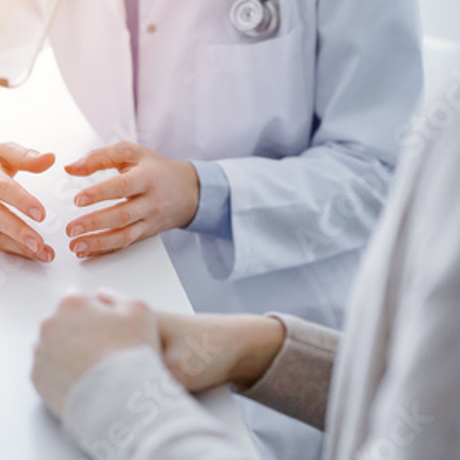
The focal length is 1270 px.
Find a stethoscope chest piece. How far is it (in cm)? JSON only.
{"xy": [255, 15], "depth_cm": 127.5}
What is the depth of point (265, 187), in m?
1.230
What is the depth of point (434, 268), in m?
0.797
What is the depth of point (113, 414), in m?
0.874
